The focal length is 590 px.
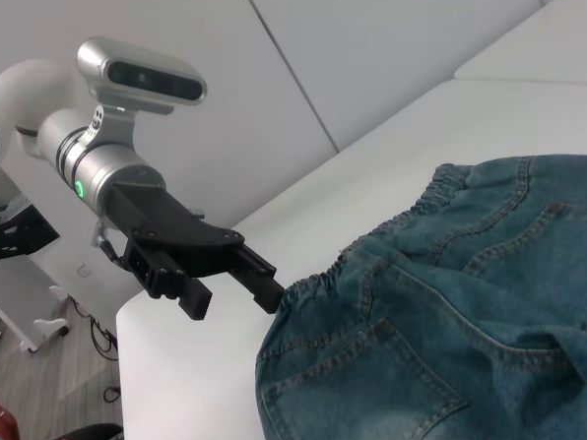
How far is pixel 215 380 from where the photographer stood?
1.777ft

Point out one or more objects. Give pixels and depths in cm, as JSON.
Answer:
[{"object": "waist", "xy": [384, 246], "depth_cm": 52.5}]

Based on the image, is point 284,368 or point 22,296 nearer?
point 284,368

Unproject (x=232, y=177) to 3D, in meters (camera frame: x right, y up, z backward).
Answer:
(-0.086, 0.060, -0.844)

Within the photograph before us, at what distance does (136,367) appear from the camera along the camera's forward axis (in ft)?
2.130

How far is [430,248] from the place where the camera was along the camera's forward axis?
19.84 inches

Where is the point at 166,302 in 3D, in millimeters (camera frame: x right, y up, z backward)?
(-161, -105, -757)

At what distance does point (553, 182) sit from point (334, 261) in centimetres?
21.7

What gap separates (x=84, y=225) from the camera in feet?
2.650

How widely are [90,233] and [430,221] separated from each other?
487 millimetres

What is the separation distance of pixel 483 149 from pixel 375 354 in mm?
299

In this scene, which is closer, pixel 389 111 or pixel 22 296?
pixel 389 111

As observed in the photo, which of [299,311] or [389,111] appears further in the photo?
[389,111]

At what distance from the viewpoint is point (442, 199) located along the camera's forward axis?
0.554 metres

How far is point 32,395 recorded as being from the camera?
2285 mm

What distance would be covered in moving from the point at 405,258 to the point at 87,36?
47.1 centimetres

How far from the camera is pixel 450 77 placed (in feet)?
2.946

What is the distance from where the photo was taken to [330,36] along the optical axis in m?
0.817
